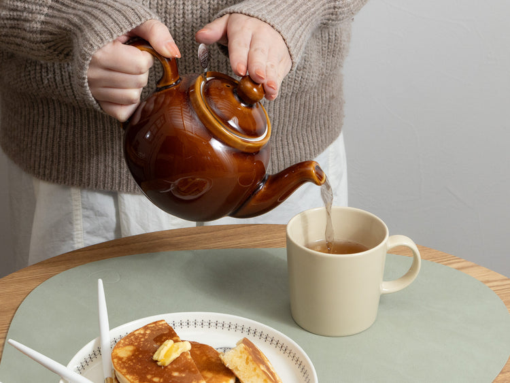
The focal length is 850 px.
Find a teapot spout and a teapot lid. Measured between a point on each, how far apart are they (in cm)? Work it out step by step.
Teapot spout: at (280, 188), depth ≈ 75.7 cm
Teapot lid: at (232, 110), depth ≈ 71.2 cm
Difference across the image ≈ 7.7 cm
Depth difference = 75.7 - 71.2 = 4.5 cm
Distance = √(difference across the image² + depth difference²) = √(7.7² + 4.5²) = 8.9 cm
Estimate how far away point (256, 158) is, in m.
0.732
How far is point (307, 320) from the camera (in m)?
0.781
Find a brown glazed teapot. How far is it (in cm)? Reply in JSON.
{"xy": [207, 147], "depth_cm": 70.7}
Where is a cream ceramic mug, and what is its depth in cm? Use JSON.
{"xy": [341, 275], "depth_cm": 75.0}
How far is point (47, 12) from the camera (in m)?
0.859
